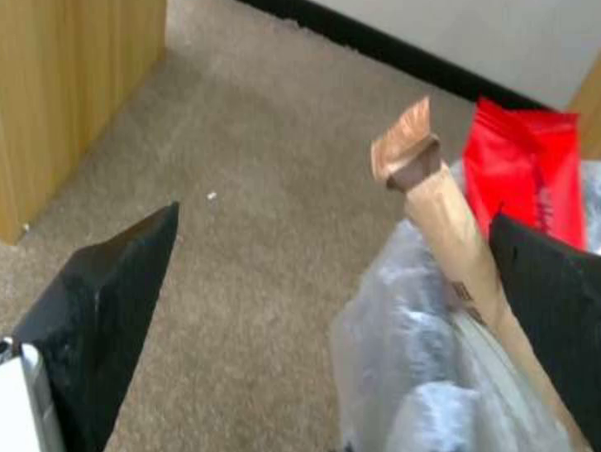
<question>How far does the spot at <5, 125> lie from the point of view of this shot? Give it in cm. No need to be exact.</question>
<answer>About 37 cm.</answer>
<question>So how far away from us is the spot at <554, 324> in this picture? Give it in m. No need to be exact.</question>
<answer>About 0.10 m.</answer>
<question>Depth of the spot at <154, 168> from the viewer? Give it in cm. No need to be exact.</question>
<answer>About 54 cm.</answer>
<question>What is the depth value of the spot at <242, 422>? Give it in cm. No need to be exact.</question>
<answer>About 38 cm.</answer>
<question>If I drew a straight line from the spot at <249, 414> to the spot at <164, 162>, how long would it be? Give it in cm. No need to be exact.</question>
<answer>About 29 cm.</answer>
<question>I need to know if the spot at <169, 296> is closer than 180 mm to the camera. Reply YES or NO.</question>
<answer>NO.</answer>
